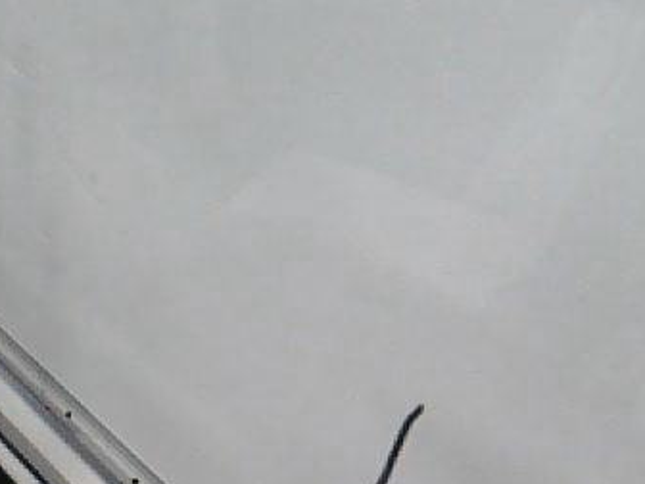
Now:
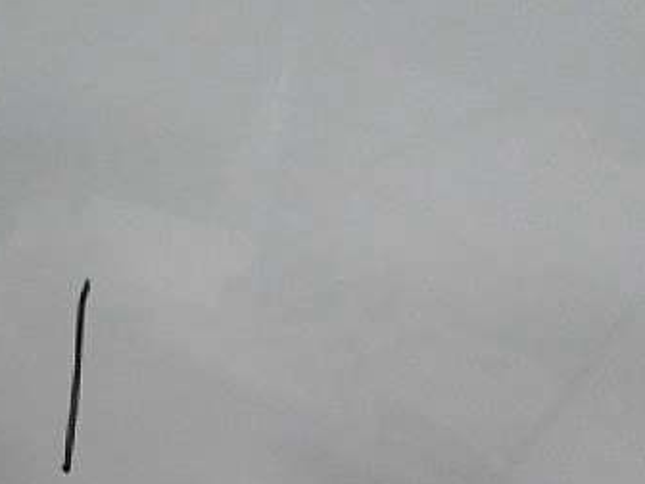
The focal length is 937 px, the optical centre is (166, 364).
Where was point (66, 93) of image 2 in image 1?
[443, 222]
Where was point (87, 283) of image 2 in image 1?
[419, 408]
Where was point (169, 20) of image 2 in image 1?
[598, 184]
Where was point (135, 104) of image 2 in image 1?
[527, 254]
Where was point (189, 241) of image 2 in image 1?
[556, 400]
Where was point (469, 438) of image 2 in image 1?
out of view
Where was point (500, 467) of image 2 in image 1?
out of view
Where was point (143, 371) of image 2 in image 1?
out of view
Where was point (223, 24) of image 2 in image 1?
out of view
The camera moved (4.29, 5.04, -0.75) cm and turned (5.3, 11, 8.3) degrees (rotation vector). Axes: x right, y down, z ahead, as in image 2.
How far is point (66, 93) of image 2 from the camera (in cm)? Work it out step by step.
Same point in image 1: (443, 222)
Lens distortion: small
Corrected for the turn = (443, 222) rotated by (-5.3, -11, -8.3) degrees = (238, 289)
Shift in y = 289 - 93 = 196 px
Pixels from centre = 289 - 364 = -75 px
Depth = (focal length * move down - pixels from centre * move ahead) / shift = (937 * 5.04 - (-75) * (-0.75)) / 196 = (4722.48 - 56.25) / 196 = 4666.23 / 196 = 23.8 cm
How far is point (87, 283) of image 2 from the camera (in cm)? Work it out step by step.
Same point in image 1: (419, 408)
Lens distortion: small
Corrected for the turn = (419, 408) rotated by (-5.3, -11, -8.3) degrees = (245, 469)
Shift in y = 469 - 283 = 186 px
Pixels from centre = 469 - 364 = 105 px
Depth = (focal length * move down - pixels from centre * move ahead) / shift = (937 * 5.04 - 105 * (-0.75)) / 186 = (4722.48 - (-78.75)) / 186 = 4801.23 / 186 = 25.8 cm
